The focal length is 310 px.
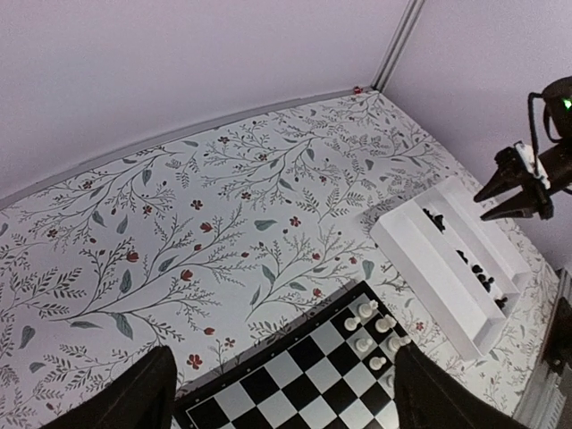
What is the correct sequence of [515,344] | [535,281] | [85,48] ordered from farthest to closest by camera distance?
[535,281] → [515,344] → [85,48]

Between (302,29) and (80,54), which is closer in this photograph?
(80,54)

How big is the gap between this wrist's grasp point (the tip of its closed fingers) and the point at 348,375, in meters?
0.261

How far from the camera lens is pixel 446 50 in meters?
0.618

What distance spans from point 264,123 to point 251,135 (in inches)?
1.77

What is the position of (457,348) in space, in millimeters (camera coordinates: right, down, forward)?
(253, 200, 364)

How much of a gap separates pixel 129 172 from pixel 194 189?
108 millimetres

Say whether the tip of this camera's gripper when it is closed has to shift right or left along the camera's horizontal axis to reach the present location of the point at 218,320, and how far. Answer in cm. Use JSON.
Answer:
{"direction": "left", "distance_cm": 7.5}

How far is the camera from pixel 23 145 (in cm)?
32.7

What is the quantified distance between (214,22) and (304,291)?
0.413 meters

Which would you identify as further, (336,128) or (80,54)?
(336,128)

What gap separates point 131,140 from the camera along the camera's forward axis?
47.2 centimetres

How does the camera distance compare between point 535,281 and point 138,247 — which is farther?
point 535,281

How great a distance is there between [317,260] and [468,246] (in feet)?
0.997

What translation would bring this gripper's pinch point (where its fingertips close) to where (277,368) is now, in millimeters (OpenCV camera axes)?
(-7, 117, 202)

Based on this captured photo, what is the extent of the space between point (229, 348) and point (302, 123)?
43.6 centimetres

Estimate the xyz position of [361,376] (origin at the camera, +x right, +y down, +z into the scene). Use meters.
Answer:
(0.090, 0.191, 0.307)

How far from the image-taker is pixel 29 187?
0.362 meters

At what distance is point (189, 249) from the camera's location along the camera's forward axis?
373mm

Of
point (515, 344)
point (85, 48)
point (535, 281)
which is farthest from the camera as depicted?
point (535, 281)

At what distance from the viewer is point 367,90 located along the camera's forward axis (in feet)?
2.587

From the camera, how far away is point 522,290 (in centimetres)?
42.9

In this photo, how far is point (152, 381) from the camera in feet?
0.248

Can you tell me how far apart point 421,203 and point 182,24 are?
0.488 m

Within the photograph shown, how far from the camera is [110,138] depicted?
437 millimetres

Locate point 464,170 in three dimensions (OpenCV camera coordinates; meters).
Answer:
(0.441, -0.098, 0.651)

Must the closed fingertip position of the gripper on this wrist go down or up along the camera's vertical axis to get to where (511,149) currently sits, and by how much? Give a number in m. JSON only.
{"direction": "up", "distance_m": 0.118}
